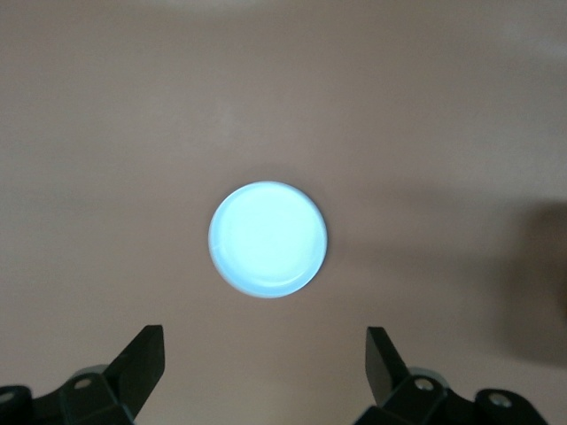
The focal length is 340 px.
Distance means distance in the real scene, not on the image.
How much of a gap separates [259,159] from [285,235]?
0.13 m

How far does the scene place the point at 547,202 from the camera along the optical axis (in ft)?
1.63

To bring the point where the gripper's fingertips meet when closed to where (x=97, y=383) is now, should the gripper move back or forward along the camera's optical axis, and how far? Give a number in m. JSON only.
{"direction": "back", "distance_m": 0.060}

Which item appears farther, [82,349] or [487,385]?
[82,349]

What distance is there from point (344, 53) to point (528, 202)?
348 millimetres

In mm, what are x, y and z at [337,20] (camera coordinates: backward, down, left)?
(-494, -284, -75)

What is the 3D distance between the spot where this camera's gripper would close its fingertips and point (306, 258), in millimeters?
389

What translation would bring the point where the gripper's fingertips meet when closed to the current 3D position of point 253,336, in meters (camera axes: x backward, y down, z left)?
(-0.430, 0.147, 0.046)

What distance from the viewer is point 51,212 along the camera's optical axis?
0.61 meters

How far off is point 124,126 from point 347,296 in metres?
0.46

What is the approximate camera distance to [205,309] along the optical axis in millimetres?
598

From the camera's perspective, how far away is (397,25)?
0.48 meters

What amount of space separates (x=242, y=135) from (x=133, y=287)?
33.3cm

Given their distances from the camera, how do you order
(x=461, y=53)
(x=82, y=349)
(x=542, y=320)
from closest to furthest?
(x=461, y=53)
(x=542, y=320)
(x=82, y=349)

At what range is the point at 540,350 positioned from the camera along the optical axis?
0.53m

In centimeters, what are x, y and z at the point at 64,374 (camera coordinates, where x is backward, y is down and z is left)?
(-66.1, 30.9, 43.2)

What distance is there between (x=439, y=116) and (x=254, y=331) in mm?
453

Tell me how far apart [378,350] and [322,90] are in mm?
452

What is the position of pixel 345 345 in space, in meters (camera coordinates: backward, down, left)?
(-0.574, 0.217, -0.098)

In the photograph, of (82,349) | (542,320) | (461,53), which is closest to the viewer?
(461,53)

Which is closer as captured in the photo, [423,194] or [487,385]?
[423,194]

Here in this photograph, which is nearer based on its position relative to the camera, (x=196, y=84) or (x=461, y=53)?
(x=461, y=53)

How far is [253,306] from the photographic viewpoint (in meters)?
0.58

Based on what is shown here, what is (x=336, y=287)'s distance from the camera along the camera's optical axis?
0.56 meters

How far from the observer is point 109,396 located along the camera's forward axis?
98mm

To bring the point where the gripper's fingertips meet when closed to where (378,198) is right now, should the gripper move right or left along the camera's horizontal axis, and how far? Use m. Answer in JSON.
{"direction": "right", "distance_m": 0.152}

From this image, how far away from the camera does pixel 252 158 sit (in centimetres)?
54.4
